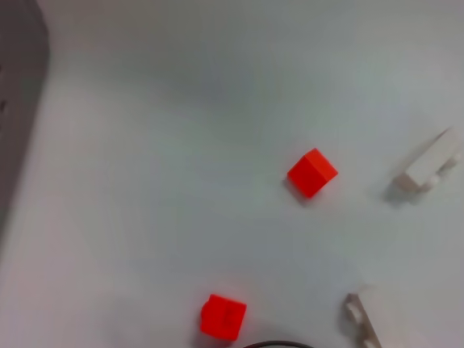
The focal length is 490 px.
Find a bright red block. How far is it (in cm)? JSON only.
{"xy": [313, 171], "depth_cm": 21.1}
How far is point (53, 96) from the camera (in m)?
0.229
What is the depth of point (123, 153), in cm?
22.5
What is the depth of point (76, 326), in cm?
21.2
